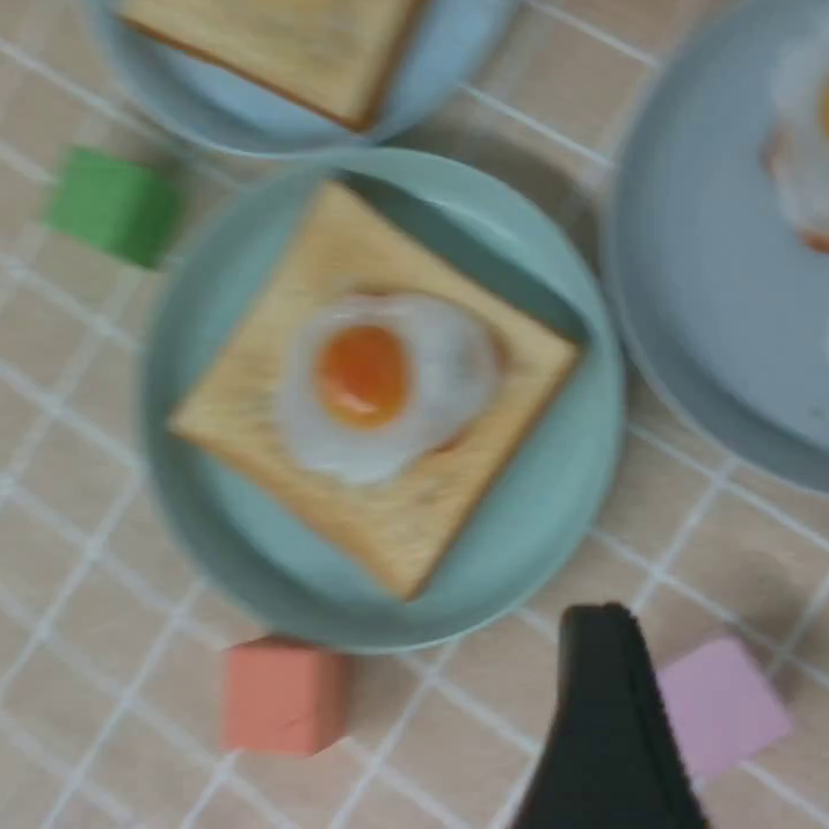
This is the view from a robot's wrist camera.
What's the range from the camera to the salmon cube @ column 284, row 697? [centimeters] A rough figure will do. Around 38 cm
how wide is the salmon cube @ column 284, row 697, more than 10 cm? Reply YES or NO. NO
